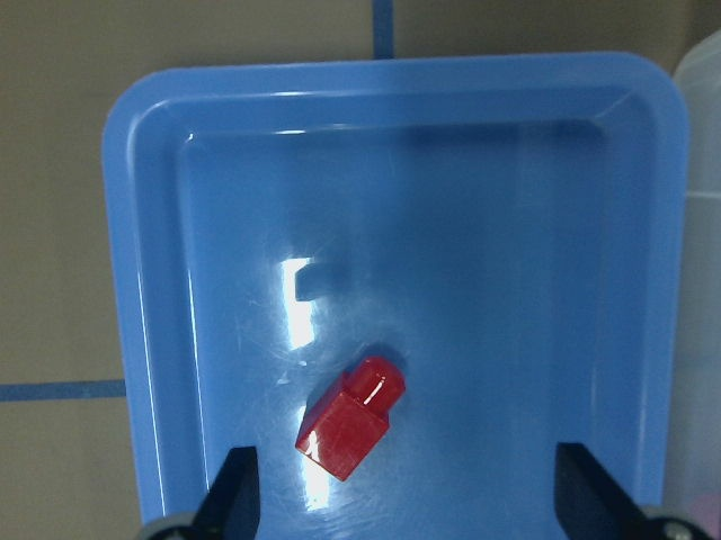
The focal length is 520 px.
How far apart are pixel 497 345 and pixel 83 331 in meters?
0.22

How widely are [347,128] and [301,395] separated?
0.463 feet

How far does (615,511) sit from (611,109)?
0.19 meters

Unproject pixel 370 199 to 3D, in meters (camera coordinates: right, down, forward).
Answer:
(0.003, -0.037, 0.264)

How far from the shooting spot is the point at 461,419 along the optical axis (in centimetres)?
28.2

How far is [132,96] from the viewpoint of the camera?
0.755 feet

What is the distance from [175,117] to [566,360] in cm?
22.9

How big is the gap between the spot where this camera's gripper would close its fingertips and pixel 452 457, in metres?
0.14

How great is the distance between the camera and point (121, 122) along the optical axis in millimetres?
231

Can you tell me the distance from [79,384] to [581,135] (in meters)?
0.29

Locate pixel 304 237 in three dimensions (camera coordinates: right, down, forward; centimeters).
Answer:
(-3.0, -1.8, 26.7)

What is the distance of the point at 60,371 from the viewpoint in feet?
0.92

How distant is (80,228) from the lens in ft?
0.88

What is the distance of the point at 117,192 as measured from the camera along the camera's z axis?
235 mm

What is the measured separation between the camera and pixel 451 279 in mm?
270

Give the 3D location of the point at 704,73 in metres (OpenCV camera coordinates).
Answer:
(0.165, -0.096, 0.252)

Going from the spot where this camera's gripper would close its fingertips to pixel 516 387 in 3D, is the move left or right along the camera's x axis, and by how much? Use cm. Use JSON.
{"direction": "right", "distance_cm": 6.9}

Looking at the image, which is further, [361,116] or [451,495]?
[451,495]

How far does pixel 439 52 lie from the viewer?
254 mm

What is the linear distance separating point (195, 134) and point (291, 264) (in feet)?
0.26

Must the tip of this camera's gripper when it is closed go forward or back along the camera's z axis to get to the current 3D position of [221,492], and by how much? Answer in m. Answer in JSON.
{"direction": "back", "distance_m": 0.038}

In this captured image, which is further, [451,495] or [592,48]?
[451,495]

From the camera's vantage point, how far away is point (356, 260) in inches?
10.59

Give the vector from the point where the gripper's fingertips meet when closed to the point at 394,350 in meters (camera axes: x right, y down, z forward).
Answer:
(0.004, -0.016, 0.117)
